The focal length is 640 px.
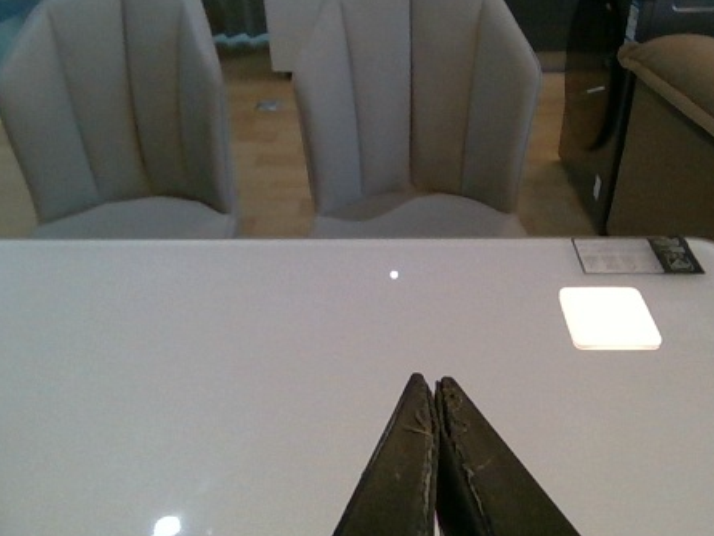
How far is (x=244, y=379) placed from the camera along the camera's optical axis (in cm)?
60.3

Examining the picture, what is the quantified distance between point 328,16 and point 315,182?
31.7 centimetres

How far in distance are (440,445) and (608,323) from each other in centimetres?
61.8

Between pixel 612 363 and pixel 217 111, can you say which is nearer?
pixel 612 363

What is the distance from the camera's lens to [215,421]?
1.835 feet

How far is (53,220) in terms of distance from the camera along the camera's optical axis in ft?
4.262

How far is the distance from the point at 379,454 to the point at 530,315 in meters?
0.613

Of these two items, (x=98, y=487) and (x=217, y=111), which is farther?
(x=217, y=111)

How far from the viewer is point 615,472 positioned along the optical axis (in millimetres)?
502

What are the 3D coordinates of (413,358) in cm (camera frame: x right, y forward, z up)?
(5.5, 62.0, -8.8)

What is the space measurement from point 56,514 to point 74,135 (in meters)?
0.933

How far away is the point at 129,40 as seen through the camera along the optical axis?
1176 mm

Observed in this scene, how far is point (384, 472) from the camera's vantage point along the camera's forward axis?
0.077 metres

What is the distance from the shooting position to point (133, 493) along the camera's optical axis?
50.0 cm

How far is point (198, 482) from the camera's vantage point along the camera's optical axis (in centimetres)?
50.6

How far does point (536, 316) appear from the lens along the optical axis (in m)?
0.663

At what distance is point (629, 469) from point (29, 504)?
1.531 feet

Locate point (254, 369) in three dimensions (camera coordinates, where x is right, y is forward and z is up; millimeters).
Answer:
(-97, 614, -97)

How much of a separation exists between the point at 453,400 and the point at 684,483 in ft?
1.608

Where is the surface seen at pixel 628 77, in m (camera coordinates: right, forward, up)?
(0.735, 1.690, 0.516)
